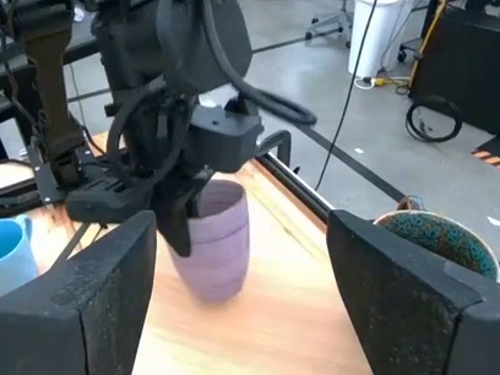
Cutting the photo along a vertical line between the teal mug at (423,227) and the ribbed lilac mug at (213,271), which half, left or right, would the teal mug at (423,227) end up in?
Right

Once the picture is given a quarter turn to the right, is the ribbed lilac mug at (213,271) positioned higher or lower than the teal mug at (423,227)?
Higher

